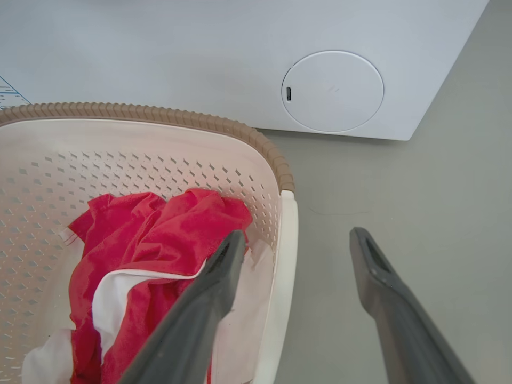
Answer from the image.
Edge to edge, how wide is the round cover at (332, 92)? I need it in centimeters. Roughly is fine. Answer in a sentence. In reality, the round cover at (332, 92) is 12 centimeters wide.
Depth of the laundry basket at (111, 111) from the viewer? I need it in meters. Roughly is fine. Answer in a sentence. The distance between the lens and the laundry basket at (111, 111) is 0.21 meters.
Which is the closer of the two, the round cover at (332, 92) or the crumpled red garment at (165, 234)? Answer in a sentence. Between the round cover at (332, 92) and the crumpled red garment at (165, 234), the one more in the foreground is the crumpled red garment.
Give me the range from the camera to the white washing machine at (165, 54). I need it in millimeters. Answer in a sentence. The distance from the camera to the white washing machine at (165, 54) is 296 millimeters.
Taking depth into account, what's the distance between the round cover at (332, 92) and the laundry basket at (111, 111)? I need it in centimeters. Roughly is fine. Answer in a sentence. The actual distance between the round cover at (332, 92) and the laundry basket at (111, 111) is close to 23 centimeters.
